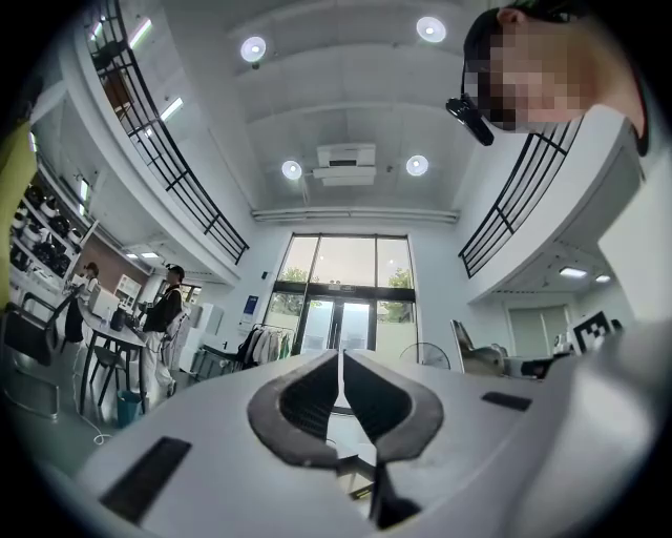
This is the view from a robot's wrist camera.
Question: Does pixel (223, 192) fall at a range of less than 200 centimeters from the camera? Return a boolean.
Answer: false

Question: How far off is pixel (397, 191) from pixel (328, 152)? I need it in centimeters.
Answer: approximately 242.2 centimeters

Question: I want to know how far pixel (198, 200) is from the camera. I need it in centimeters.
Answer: approximately 266.1 centimeters

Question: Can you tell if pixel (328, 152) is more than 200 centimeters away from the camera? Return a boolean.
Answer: true

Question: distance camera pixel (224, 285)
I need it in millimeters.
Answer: approximately 3831 millimeters

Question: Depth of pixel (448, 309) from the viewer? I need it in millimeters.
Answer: approximately 2936 millimeters

